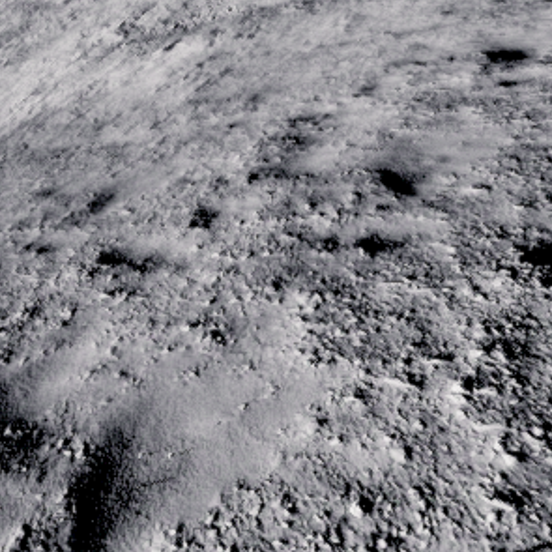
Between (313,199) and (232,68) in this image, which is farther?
(232,68)

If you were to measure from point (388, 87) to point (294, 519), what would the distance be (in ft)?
25.6

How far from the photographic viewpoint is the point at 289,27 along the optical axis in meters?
16.3

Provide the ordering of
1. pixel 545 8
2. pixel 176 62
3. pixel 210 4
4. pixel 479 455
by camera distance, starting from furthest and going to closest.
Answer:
pixel 210 4 > pixel 176 62 > pixel 545 8 > pixel 479 455

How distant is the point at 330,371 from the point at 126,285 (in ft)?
8.61

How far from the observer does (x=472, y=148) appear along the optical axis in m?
6.05

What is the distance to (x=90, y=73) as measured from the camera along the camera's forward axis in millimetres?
20465

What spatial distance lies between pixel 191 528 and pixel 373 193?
3.85m

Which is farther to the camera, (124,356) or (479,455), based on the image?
(124,356)

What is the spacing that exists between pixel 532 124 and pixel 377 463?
4.67m

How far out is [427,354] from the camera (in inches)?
130

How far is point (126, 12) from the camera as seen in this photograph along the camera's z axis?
94.1 feet

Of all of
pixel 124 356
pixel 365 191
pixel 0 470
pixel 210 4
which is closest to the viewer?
pixel 0 470

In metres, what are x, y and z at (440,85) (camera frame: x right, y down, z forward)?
(2.16, -2.42, 8.51)

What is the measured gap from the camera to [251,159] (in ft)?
25.9

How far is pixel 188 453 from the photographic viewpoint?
306cm

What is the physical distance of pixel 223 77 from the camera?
13690 mm

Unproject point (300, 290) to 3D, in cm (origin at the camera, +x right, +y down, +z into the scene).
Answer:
(17, 13, 437)

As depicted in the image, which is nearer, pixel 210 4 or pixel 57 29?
pixel 210 4

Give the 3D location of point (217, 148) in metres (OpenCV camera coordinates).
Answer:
(-0.84, -1.73, 8.94)

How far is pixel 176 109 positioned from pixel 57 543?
1064 cm

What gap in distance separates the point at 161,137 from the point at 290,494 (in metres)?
8.98

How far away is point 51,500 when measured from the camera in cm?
300
